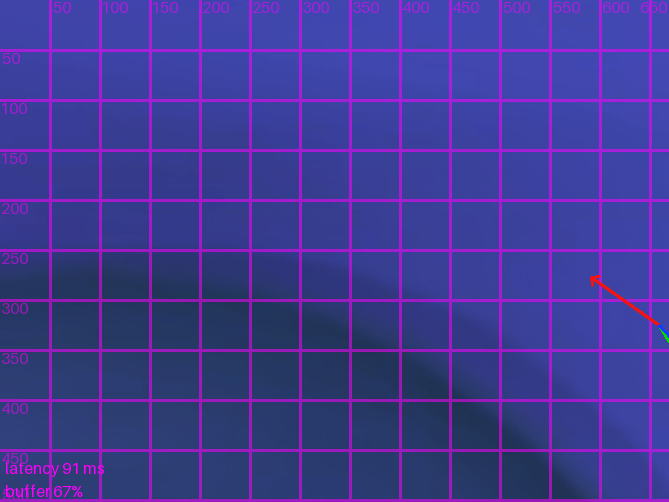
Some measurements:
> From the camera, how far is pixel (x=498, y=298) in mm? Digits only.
245
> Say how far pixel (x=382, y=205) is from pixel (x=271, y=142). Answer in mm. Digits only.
21
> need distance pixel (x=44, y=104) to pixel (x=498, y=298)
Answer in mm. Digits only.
83
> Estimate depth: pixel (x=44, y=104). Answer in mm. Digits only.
259
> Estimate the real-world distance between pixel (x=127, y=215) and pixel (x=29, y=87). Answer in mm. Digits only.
28
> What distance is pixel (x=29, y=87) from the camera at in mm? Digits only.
259
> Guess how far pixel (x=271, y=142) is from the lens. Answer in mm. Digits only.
253
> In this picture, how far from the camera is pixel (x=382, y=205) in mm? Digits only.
249
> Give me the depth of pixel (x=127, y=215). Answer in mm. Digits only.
255
